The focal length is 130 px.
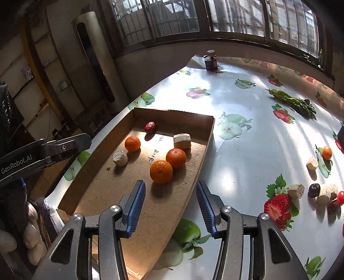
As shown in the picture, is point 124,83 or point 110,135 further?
point 124,83

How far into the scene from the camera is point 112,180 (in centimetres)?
22.7

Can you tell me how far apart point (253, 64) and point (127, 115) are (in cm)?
58.0

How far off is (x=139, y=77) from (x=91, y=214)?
5.922ft

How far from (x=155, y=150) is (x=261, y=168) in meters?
0.20

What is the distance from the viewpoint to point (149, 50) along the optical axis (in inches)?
48.19

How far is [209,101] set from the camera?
0.33m

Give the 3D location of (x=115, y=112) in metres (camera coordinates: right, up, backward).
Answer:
(-0.835, 0.550, -1.852)

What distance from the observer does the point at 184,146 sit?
0.23 meters

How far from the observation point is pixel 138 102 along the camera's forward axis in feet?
1.20

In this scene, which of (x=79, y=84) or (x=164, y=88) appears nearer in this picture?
(x=164, y=88)

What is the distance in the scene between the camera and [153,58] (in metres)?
1.28

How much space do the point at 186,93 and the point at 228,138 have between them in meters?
0.22

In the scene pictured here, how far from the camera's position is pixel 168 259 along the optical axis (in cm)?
13.1

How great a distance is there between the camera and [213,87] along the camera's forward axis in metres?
0.38

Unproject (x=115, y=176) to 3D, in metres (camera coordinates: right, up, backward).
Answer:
(-0.105, -0.052, -0.233)

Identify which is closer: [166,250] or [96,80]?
[166,250]
